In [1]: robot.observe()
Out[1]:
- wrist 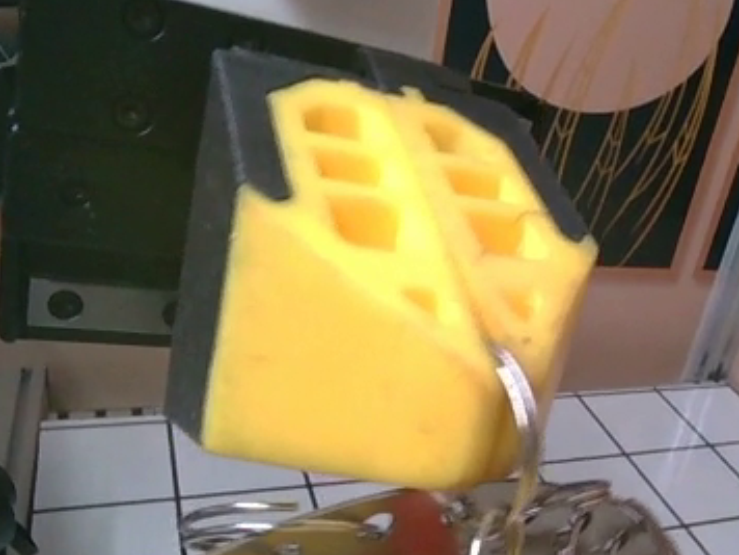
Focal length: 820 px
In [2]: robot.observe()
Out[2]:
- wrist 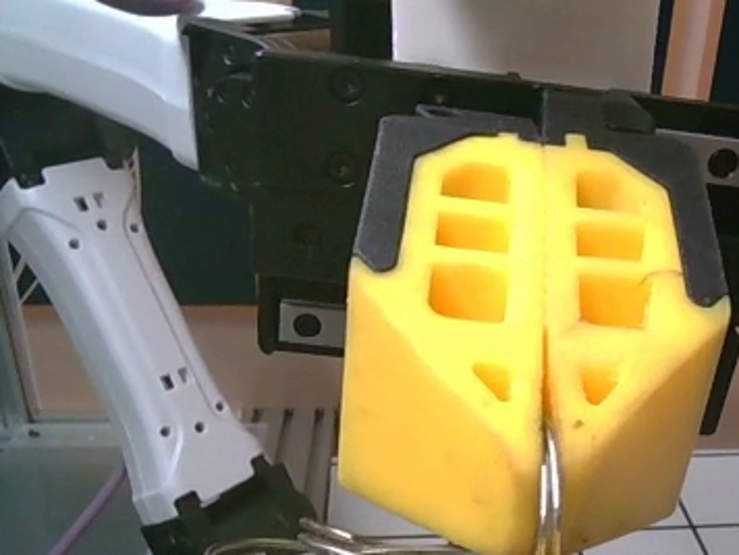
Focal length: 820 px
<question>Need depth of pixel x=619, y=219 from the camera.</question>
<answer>11.5 centimeters</answer>
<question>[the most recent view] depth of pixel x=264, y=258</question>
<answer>16.8 centimeters</answer>
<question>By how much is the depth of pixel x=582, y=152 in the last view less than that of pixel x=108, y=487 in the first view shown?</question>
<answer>50.4 centimeters</answer>
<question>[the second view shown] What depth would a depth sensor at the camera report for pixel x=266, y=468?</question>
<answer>47.5 centimeters</answer>
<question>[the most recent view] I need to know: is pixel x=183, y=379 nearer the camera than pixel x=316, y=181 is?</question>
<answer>no</answer>
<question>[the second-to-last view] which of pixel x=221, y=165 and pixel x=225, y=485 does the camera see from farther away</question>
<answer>pixel x=225, y=485</answer>
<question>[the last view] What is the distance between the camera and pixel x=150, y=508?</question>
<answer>44.5 centimeters</answer>
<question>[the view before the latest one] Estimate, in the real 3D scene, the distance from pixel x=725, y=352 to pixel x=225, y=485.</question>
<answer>61.4 centimeters</answer>
